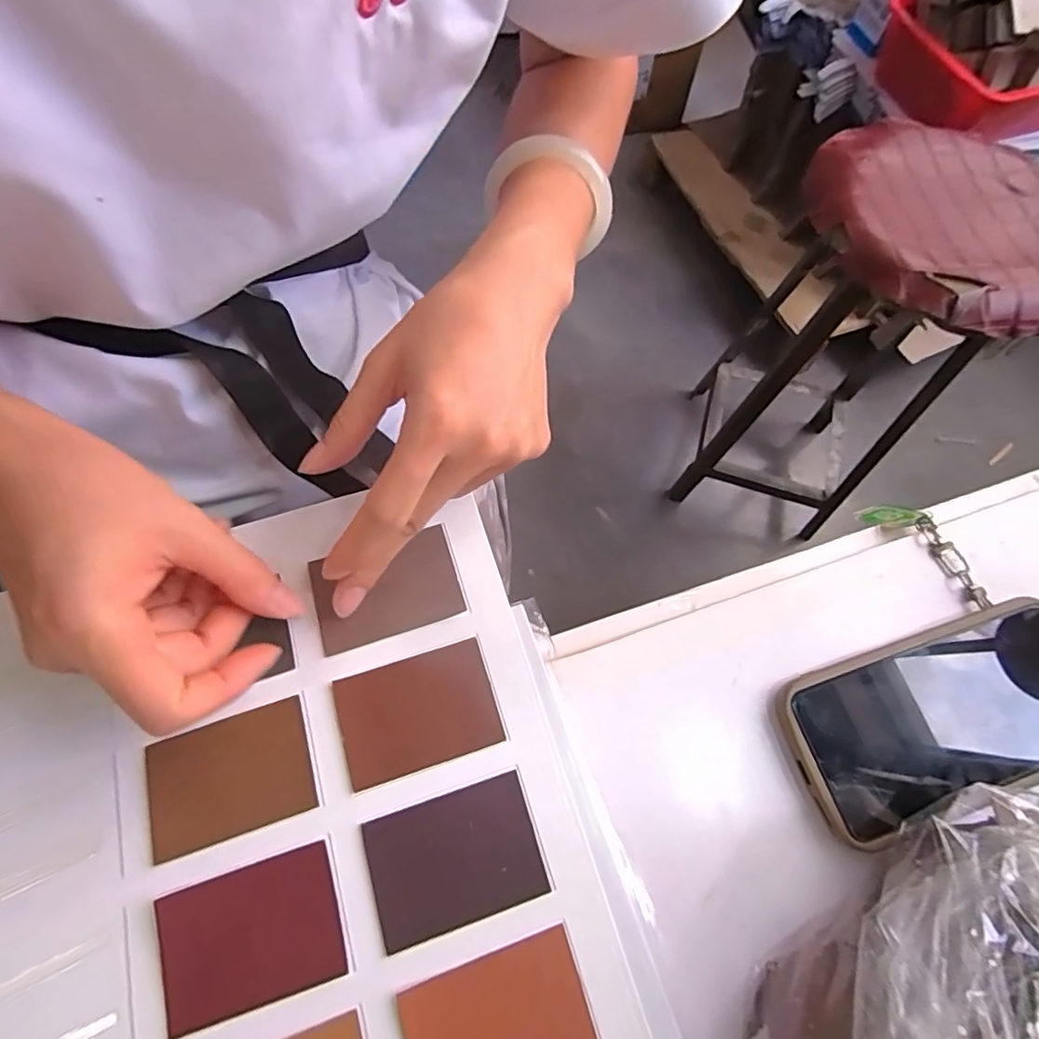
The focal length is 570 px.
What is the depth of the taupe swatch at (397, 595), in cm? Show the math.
Endpoints: (315, 609), (455, 568)
Real size ≈ 7.1 cm
Size in the image = √((455 − 315)² + (609 − 568)²) = 146 px
Depth = focal length × real size / size in the image = 570 × 7.1 / 146 = 27.7 cm
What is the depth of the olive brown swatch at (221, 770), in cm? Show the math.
Endpoints: (147, 806), (309, 750)
Real size ≈ 7.3 cm
Size in the image = √((309 − 147)² + (806 − 750)²) = 171 px
Depth = focal length × real size / size in the image = 570 × 7.3 / 171 = 24.3 cm
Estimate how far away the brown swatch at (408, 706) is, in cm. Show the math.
Endpoints: (341, 743), (493, 694)
Real size ≈ 7.1 cm
Size in the image = √((493 − 341)² + (743 − 694)²) = 160 px
Depth = focal length × real size / size in the image = 570 × 7.1 / 160 = 25.3 cm
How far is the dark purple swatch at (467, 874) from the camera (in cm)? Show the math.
Endpoints: (372, 891), (534, 833)
Real size ≈ 7.1 cm
Size in the image = √((534 − 372)² + (891 − 833)²) = 172 px
Depth = focal length × real size / size in the image = 570 × 7.1 / 172 = 23.5 cm
